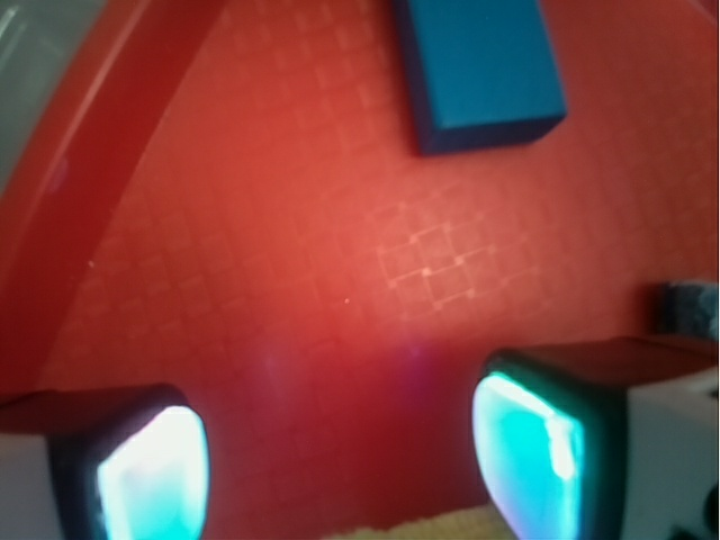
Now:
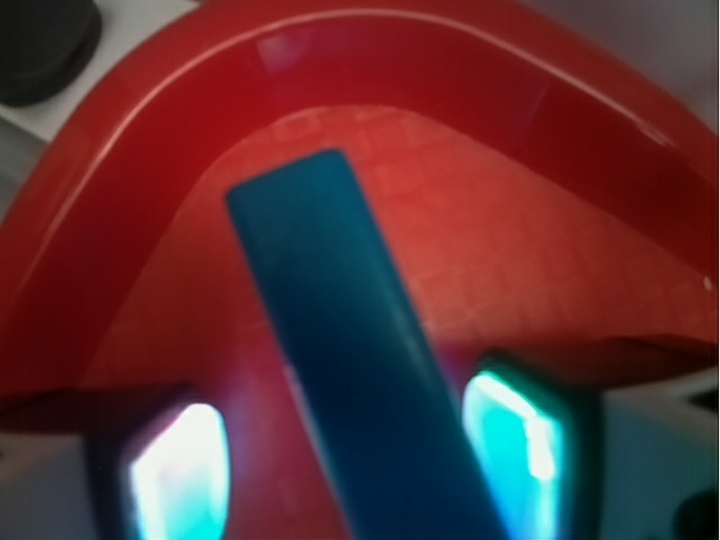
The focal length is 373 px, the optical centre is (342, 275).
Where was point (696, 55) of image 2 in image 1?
out of view
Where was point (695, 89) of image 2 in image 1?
out of view
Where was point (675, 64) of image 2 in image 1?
out of view
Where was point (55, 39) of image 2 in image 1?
out of view
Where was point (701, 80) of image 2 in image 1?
out of view
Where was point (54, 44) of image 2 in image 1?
out of view
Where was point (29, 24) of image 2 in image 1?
out of view
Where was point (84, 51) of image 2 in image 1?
out of view
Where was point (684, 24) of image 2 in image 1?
out of view
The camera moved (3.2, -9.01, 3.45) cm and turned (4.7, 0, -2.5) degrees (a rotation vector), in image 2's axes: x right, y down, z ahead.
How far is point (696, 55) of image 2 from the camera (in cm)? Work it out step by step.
Match in image 1: out of view, so can't triangulate
Depth by eye ≈ 7.8 cm
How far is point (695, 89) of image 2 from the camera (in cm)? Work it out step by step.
Match in image 1: out of view, so can't triangulate
Depth by eye ≈ 7.7 cm
